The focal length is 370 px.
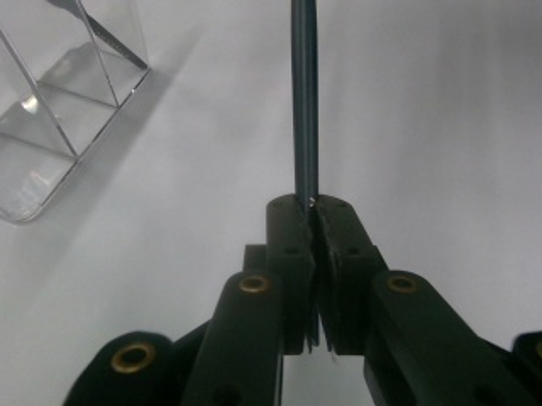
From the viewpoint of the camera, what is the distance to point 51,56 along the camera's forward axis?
0.517 feet

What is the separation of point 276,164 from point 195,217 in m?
0.06

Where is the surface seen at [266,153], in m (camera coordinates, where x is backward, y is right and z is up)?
(-0.214, -0.002, 0.029)

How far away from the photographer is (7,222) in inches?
7.04

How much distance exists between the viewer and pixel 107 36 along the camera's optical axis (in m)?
0.18

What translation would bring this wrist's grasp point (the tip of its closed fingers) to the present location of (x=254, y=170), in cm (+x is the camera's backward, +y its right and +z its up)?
(-9.4, -1.9, 2.6)

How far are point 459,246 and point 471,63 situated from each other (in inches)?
6.19

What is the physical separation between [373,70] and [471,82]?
7.2cm

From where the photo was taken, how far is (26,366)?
0.15 metres

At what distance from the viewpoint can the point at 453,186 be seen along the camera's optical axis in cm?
21.3

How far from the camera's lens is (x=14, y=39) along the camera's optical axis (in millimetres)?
138

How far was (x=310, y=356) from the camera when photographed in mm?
161

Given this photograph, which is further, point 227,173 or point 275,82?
point 275,82

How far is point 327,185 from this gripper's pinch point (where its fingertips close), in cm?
9.7

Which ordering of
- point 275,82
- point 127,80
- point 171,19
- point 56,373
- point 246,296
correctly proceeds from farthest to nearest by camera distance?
point 171,19 > point 275,82 > point 127,80 > point 56,373 > point 246,296

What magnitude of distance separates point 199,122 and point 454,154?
0.518 feet

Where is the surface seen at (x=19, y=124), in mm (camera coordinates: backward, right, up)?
(-195, -134, 42)

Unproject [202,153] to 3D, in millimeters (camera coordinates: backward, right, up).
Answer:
(-210, -39, 29)

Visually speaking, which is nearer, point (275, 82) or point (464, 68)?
point (275, 82)

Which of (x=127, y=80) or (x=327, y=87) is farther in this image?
(x=327, y=87)

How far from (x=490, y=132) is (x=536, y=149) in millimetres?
30

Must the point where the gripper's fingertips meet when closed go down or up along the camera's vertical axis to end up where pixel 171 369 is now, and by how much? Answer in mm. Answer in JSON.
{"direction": "down", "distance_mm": 18}

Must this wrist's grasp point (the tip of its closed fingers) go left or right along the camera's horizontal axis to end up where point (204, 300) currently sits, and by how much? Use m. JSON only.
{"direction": "left", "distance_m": 0.040}

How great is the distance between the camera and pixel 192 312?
16.6 cm

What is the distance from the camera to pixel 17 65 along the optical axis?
5.64 inches

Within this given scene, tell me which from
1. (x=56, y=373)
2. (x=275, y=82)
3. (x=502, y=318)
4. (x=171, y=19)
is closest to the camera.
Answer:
(x=56, y=373)

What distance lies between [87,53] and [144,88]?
54 millimetres
